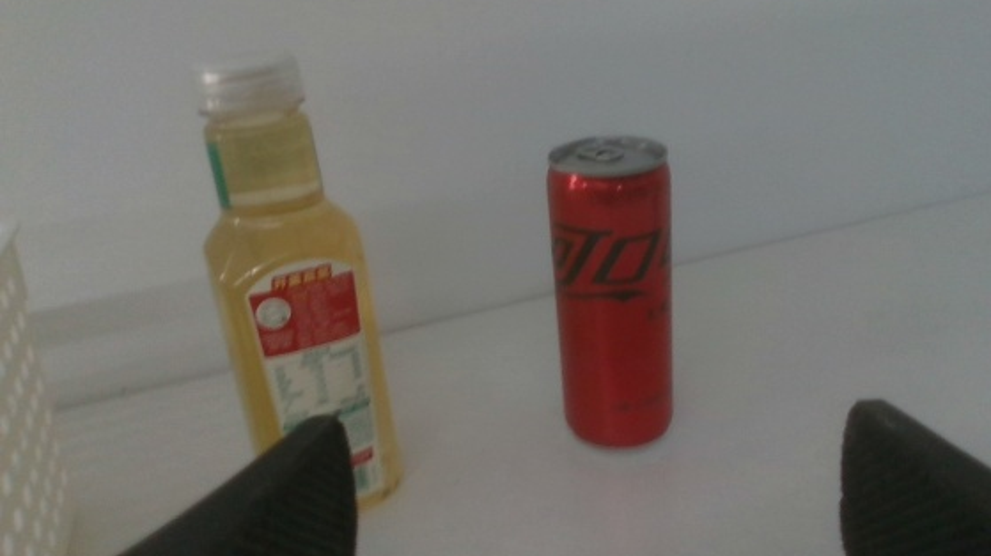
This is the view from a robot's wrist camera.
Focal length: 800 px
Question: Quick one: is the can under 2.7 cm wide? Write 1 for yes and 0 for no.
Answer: 0

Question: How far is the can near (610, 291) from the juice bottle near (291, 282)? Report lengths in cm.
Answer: 13.5 cm

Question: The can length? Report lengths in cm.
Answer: 15.3 cm

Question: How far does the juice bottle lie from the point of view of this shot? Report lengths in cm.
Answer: 31.8 cm

